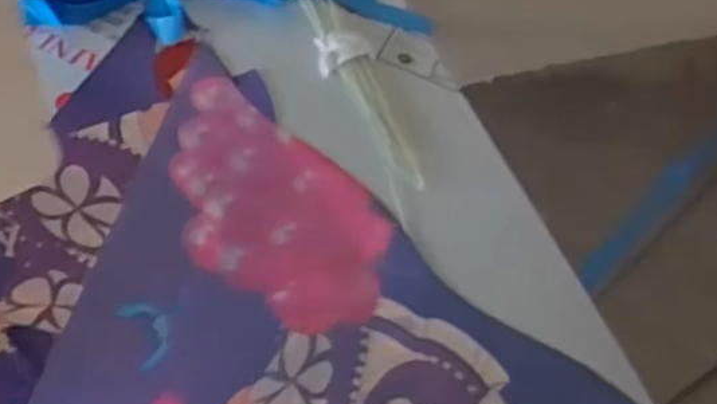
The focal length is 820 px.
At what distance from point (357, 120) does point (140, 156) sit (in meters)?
0.191

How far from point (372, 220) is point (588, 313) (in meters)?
0.174

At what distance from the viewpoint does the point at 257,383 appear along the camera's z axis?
1.843ft

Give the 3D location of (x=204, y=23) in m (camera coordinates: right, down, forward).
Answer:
(-0.146, -0.170, 0.758)

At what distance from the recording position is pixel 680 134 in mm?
1373

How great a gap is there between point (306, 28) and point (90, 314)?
13.70 inches

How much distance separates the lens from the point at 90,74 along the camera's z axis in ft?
2.263

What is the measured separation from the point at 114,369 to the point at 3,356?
0.253 ft

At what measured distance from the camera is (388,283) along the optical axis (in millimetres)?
655

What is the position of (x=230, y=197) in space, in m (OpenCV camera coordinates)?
(-0.104, -0.003, 0.648)

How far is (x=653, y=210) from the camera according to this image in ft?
4.595

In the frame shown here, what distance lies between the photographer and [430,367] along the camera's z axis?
60.1 cm

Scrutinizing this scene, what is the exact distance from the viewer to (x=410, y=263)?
0.656 metres

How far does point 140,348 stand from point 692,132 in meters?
1.042

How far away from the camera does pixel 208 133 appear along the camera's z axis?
679mm

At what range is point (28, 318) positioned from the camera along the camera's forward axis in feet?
1.802

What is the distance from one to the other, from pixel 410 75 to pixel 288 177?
7.19 inches

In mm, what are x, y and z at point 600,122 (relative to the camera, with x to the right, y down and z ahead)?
(395, -138, 1497)
